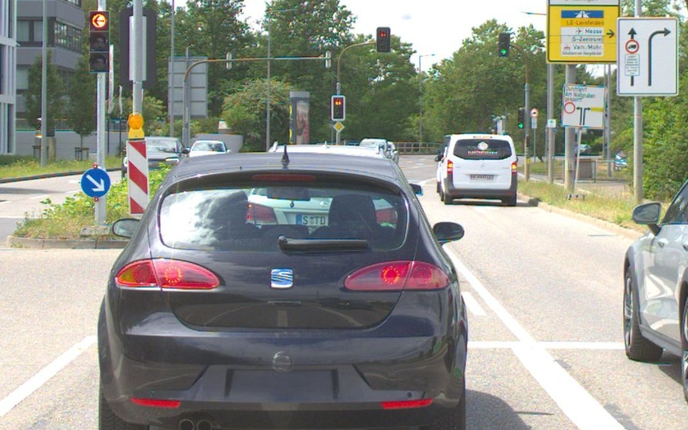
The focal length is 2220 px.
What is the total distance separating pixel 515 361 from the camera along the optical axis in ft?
51.3

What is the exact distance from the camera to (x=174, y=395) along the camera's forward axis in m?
9.71

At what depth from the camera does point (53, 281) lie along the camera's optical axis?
23724 mm

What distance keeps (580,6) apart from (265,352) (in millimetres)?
58077

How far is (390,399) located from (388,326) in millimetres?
317

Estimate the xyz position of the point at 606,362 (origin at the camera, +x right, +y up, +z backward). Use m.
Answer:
(1.85, -1.03, -15.68)

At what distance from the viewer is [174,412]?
9.73 metres

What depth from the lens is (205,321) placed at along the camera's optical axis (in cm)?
970

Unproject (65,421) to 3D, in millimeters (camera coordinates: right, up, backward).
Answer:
(-1494, -1101, -11968)

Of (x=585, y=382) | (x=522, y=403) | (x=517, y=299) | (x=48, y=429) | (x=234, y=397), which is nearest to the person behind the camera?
(x=234, y=397)

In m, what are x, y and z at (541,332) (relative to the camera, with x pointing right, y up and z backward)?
(1.59, -0.95, -18.00)

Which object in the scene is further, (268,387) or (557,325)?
(557,325)

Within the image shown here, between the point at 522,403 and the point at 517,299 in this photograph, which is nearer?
the point at 522,403

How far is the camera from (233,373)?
9.59m

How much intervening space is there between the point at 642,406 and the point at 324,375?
12.8 ft

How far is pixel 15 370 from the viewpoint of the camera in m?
14.5

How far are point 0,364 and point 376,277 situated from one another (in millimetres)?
5819

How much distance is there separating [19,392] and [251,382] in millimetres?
3975

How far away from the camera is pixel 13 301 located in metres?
20.7

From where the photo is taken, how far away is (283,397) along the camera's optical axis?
9.72 meters

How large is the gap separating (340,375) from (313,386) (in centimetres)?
13

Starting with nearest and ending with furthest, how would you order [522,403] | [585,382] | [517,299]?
[522,403]
[585,382]
[517,299]

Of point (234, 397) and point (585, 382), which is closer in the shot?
point (234, 397)
